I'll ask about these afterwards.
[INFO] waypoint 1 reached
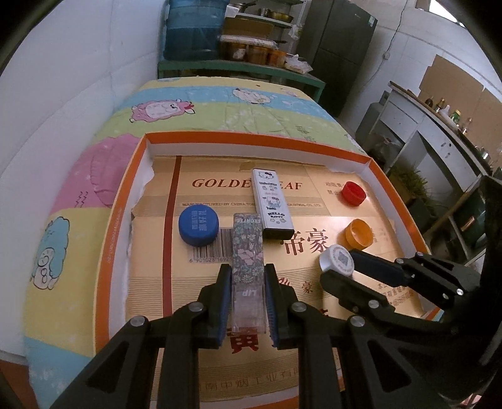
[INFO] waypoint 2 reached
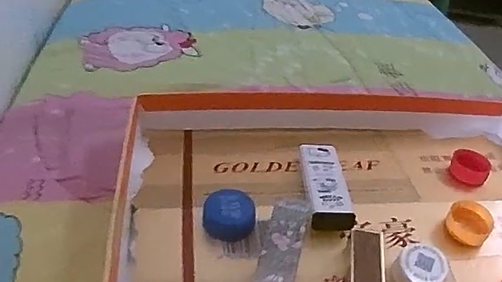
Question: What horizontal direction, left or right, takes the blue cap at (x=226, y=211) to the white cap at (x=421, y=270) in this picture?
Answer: right

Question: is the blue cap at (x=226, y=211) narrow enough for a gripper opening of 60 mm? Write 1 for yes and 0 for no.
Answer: 1

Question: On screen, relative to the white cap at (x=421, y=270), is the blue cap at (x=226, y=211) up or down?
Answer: up

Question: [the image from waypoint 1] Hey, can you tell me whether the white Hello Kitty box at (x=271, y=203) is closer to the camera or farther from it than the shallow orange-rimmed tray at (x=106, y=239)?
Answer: farther

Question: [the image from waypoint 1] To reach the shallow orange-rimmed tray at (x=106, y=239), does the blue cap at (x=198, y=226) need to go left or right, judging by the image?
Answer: left

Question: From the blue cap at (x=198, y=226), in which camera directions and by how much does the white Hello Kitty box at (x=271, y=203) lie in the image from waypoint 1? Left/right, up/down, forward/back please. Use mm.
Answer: 52 right, 18 up, 27 forward

